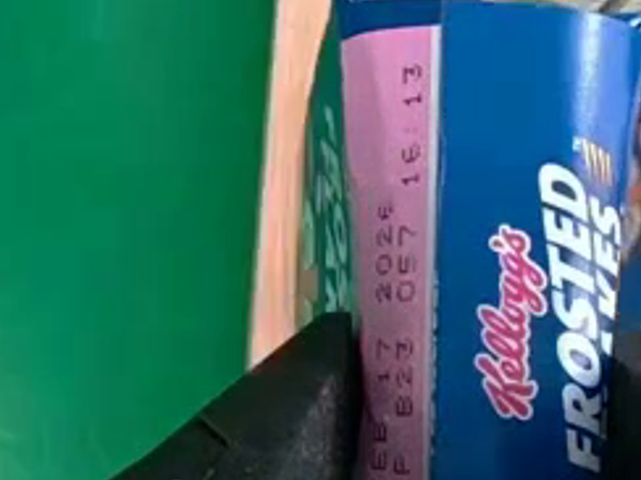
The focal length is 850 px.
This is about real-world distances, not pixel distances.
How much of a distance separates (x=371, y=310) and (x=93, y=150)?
242 mm

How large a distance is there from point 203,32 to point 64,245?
0.100 m

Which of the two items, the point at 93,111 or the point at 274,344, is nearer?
the point at 274,344

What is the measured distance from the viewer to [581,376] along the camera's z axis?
0.292 feet

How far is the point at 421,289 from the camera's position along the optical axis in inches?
3.56

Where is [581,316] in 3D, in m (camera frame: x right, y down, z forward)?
(0.028, 0.008, 0.089)

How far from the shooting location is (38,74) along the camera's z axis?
0.320 metres

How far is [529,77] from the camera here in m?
0.090

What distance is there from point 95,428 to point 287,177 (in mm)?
103

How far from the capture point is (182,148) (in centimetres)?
32.2

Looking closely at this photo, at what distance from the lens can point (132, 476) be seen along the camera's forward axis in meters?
0.068

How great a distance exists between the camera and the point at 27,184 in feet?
1.007

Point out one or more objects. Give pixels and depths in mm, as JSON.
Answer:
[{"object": "blue-and-white cereal carton", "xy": [476, 274], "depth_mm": 89}]

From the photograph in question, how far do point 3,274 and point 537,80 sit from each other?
244 mm

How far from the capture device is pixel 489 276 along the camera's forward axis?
0.089m

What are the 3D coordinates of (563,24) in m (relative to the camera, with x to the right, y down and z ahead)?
(0.026, -0.023, 0.090)

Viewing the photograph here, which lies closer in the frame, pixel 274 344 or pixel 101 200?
pixel 274 344

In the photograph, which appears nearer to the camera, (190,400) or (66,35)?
(190,400)
